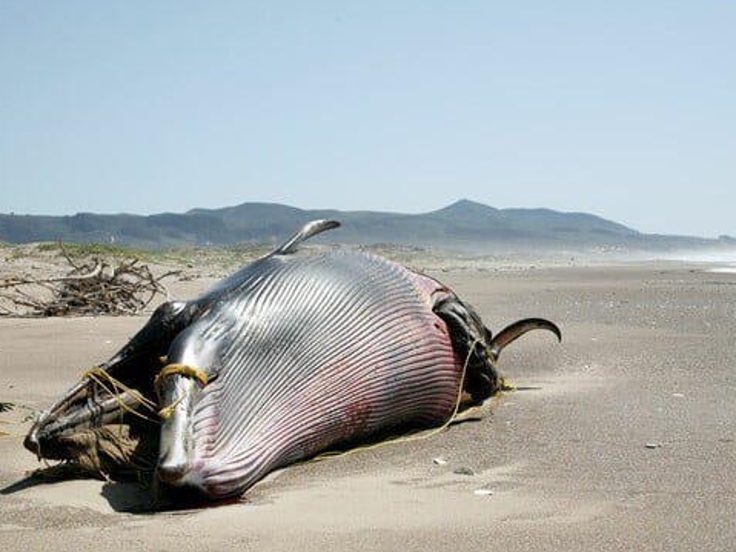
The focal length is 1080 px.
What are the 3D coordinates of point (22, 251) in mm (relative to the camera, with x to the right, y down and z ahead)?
(-8792, -625, 27600)

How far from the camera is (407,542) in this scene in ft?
12.5

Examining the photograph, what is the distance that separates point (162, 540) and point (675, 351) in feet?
22.8

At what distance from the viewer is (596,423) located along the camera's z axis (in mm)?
6229

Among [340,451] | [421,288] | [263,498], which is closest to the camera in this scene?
[263,498]

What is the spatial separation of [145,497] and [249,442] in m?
0.50

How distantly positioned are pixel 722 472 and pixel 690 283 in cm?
1965

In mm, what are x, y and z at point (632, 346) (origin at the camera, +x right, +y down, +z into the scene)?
(2518, 674, 10294)

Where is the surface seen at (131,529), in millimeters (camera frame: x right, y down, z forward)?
(-877, 940, 4019)

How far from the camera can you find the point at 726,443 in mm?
5561

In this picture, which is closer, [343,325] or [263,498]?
[263,498]

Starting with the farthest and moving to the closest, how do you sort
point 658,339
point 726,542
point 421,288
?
1. point 658,339
2. point 421,288
3. point 726,542

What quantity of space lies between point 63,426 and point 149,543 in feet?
4.73

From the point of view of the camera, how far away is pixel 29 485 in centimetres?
480

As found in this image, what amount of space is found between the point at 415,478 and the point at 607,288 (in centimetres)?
1823

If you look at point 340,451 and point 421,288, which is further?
point 421,288

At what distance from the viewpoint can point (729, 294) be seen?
1906 centimetres

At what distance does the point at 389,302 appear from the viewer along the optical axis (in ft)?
20.3

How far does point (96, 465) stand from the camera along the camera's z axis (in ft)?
16.3

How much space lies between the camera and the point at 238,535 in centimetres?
388

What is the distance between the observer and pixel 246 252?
4288cm

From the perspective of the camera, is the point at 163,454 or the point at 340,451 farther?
the point at 340,451

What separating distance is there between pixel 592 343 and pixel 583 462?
549 cm
